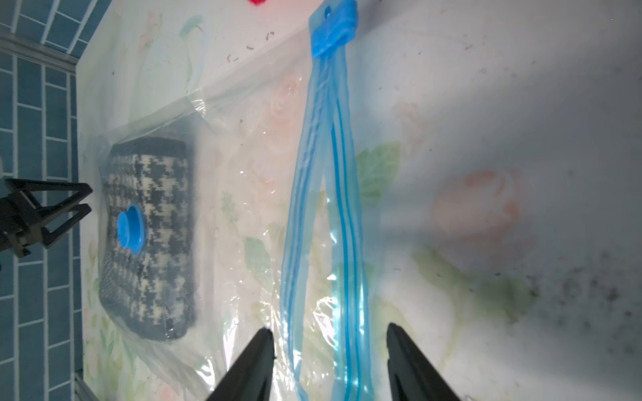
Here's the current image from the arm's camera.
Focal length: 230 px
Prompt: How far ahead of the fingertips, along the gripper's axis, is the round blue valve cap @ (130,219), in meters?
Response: 0.138 meters

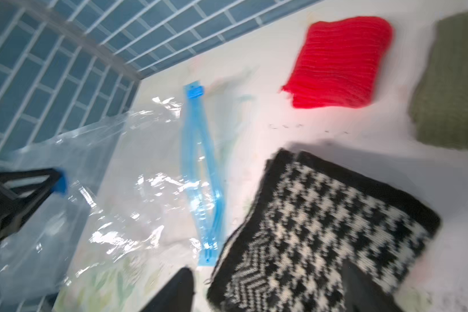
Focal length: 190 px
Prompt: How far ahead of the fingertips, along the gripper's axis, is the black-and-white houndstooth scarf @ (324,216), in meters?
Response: 0.096 meters

